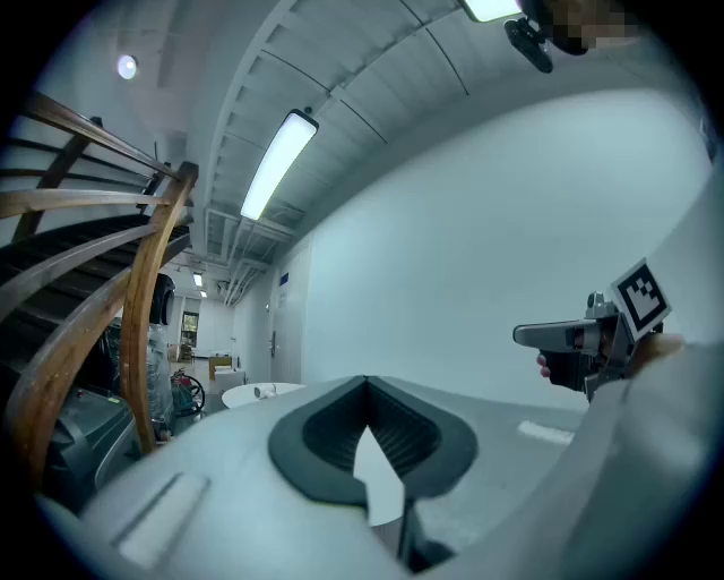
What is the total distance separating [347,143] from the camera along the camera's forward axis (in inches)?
43.63

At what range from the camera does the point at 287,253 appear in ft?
6.562

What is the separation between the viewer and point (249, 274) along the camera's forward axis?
117.28 inches

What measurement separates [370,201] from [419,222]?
0.454 m

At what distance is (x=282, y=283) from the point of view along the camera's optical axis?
199.6 cm

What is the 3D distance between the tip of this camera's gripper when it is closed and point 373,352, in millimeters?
779

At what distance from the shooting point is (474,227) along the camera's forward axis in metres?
0.594

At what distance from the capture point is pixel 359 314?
3.149 ft

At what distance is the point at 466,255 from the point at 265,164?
4.414 ft

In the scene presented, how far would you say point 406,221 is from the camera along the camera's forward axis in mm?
838

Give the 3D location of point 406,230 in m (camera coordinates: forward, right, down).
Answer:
(0.828, 0.216, -0.306)

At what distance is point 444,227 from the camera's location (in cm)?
68.8

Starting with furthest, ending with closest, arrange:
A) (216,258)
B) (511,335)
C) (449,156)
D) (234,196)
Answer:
1. (216,258)
2. (234,196)
3. (449,156)
4. (511,335)

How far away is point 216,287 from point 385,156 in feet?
14.105

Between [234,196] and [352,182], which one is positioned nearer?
[352,182]

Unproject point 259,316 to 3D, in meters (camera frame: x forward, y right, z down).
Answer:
(2.550, -1.720, 0.426)

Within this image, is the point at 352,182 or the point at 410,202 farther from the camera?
the point at 352,182

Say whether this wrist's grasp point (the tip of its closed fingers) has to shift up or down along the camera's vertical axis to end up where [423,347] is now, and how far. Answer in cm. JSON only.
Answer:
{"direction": "down", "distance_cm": 18.1}

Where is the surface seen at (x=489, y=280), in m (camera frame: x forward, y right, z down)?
(0.536, 0.450, -0.037)

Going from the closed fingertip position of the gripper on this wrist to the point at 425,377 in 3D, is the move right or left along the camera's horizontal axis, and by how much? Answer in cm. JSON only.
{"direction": "right", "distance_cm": 24.5}

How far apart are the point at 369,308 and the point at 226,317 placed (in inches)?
187.99

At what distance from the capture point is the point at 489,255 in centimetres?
54.5

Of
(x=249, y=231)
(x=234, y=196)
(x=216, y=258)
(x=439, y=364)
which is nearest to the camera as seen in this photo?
(x=439, y=364)

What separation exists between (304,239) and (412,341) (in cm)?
148.0

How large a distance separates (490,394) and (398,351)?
1.341 feet

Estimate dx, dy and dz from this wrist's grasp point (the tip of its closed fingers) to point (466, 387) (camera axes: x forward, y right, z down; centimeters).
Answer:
(40.8, 36.4, 30.0)

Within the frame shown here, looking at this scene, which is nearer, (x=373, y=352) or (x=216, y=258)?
(x=373, y=352)
